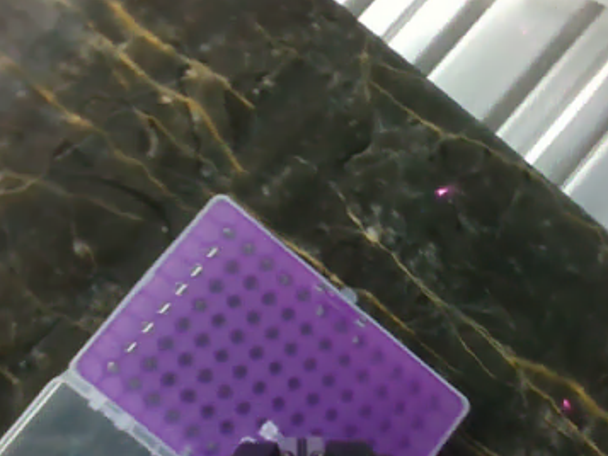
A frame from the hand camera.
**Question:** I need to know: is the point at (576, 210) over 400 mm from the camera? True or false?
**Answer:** False

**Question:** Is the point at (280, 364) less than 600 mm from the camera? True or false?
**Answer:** True

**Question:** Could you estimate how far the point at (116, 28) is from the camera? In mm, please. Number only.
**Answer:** 324

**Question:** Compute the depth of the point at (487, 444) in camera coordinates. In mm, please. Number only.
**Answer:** 330

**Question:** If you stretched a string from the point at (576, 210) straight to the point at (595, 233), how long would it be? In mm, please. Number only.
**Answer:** 14

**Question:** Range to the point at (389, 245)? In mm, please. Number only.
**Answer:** 332

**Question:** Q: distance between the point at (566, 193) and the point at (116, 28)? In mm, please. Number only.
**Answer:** 209

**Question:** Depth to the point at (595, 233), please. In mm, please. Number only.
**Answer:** 346

